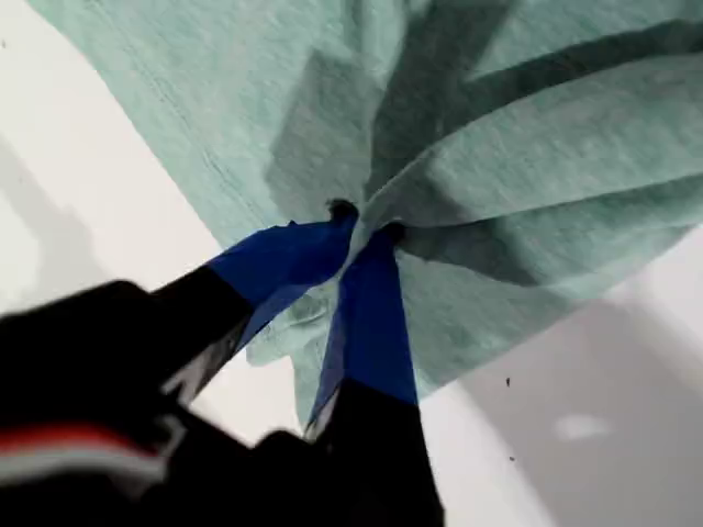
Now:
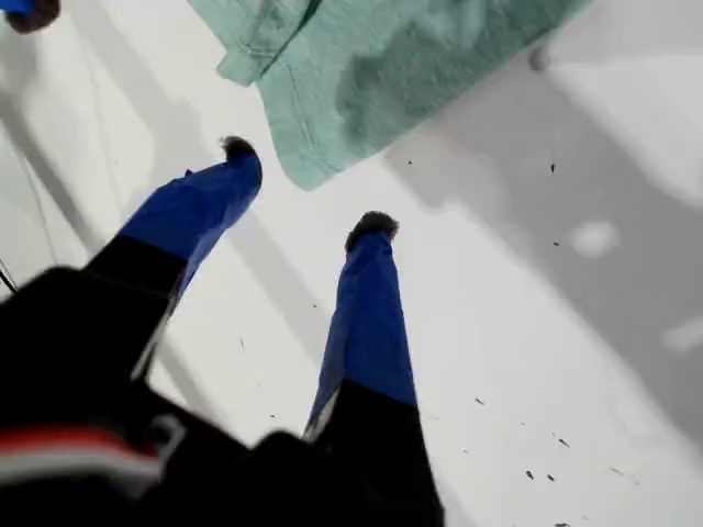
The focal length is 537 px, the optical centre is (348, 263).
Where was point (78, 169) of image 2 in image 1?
out of view
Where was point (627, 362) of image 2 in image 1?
out of view
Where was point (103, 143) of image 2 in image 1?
out of view
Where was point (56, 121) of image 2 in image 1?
out of view
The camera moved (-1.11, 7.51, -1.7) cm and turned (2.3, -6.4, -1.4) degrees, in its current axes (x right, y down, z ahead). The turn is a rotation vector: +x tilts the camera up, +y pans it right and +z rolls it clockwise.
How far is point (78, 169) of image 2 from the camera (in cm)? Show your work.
In image 1: out of view, so can't triangulate
Depth by eye ≈ 36.6 cm
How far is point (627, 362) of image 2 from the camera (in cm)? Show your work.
In image 1: out of view, so can't triangulate
Depth by eye ≈ 18.1 cm
